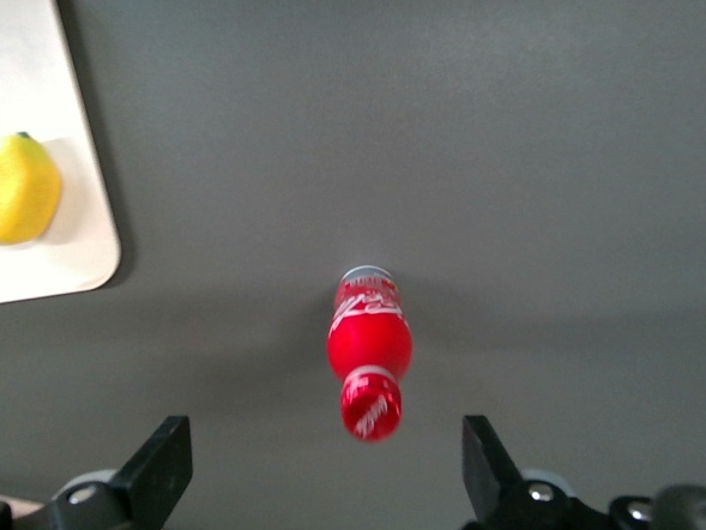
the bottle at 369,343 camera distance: 22.1 cm
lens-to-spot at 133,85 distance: 33.4 cm
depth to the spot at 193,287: 36.7 cm
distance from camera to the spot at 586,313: 37.2 cm
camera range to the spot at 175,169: 34.7 cm
